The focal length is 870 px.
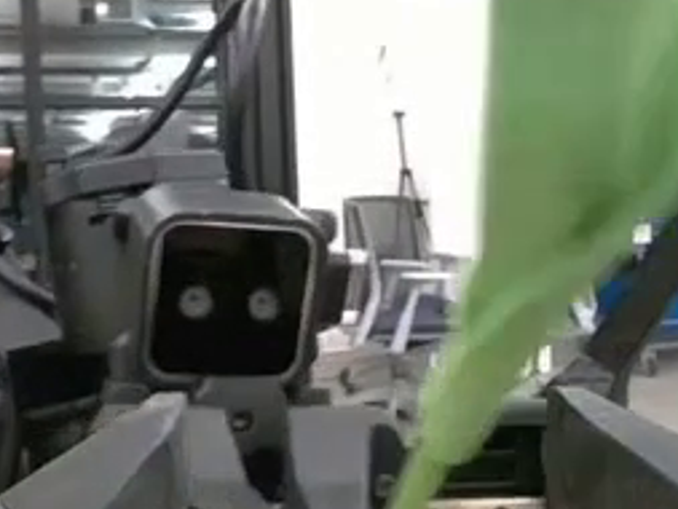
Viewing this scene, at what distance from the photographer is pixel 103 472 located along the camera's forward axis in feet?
0.259

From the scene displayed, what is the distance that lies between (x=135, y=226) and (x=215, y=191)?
0.025 metres

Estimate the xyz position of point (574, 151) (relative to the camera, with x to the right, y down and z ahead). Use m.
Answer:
(0.023, -0.010, 0.085)

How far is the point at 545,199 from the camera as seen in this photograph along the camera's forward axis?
88mm

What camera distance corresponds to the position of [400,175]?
14.363 ft

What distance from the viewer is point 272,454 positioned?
0.711 ft

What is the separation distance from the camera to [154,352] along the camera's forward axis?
220mm

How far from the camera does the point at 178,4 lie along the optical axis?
15.657 feet

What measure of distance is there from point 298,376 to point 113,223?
0.080 metres

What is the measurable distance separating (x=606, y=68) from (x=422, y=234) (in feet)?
13.875

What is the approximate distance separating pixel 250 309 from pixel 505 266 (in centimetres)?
14.3

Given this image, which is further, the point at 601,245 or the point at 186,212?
the point at 186,212

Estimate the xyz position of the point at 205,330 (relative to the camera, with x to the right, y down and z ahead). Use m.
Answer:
(-0.035, 0.020, 0.225)

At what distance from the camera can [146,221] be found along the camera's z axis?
0.220 m

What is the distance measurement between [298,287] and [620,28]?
16.0 centimetres

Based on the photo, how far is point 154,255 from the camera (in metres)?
0.214

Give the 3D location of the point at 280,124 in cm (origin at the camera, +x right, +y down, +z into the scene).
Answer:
(-4.4, -9.4, 63.3)

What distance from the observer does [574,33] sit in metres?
0.080
